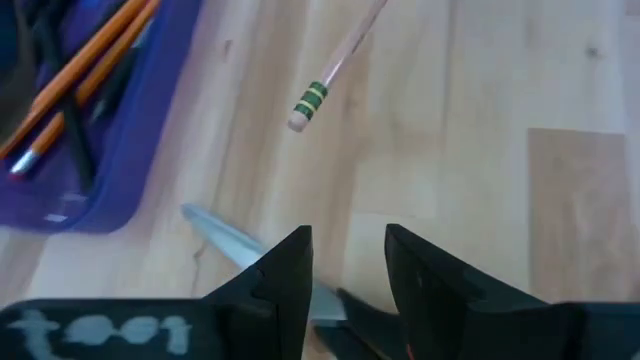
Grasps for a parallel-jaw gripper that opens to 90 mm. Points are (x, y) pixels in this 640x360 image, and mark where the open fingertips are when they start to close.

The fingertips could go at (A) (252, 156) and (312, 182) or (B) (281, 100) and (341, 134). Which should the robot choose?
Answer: B

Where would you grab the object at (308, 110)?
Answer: [[290, 94], [338, 124]]

